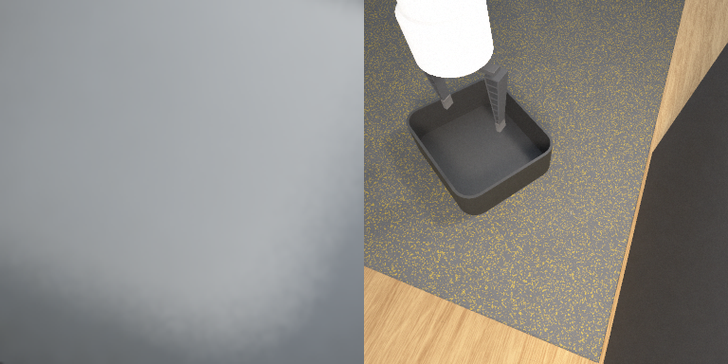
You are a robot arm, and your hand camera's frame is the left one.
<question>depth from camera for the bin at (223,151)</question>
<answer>302 millimeters.</answer>
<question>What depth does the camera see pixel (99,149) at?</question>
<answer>300 millimeters.</answer>
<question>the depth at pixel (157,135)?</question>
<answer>300 millimeters.</answer>
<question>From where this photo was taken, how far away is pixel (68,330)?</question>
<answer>310 millimeters.</answer>
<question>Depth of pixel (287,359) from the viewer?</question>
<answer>314 millimeters.</answer>
